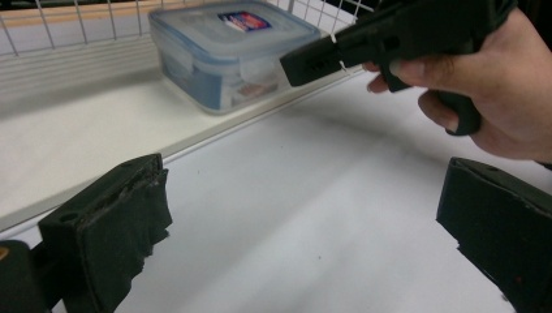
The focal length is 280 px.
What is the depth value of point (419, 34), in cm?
15.7
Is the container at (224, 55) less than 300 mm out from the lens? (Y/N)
Y.
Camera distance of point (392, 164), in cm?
24.1
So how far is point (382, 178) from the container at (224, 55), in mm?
152
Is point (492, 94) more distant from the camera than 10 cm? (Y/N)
Y.
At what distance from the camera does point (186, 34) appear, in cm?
20.0
